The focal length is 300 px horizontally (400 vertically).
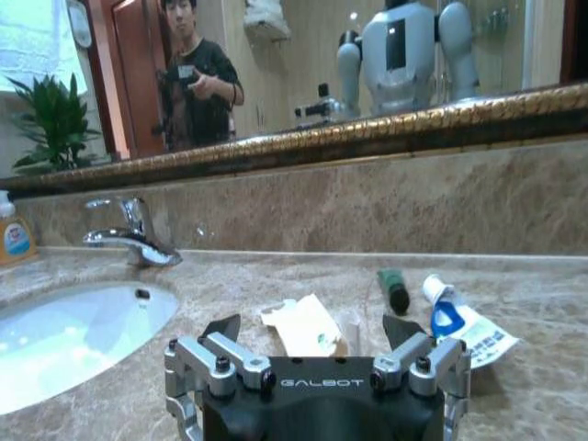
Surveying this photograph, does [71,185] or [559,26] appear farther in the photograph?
[559,26]

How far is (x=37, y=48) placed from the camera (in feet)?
4.256

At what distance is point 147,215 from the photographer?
2.160ft

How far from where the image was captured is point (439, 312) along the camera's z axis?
13.05 inches

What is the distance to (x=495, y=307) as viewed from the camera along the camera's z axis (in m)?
0.348

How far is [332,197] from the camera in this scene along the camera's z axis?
1.802 ft

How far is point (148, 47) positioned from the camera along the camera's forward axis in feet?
7.151

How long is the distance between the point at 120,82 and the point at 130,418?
256.8cm

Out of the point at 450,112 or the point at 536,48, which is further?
the point at 536,48

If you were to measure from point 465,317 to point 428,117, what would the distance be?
0.789ft

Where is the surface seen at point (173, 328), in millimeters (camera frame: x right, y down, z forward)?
(-170, 103, 413)

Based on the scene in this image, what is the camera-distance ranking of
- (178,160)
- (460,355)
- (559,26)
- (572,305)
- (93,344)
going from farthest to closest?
(559,26), (178,160), (93,344), (572,305), (460,355)

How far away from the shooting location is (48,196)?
0.909 metres

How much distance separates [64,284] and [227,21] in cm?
193.1

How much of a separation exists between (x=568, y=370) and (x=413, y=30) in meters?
1.122

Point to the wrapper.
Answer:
[303, 323]

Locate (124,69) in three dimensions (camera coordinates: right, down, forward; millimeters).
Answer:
(-1318, -918, 2287)

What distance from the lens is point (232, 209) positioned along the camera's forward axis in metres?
0.645
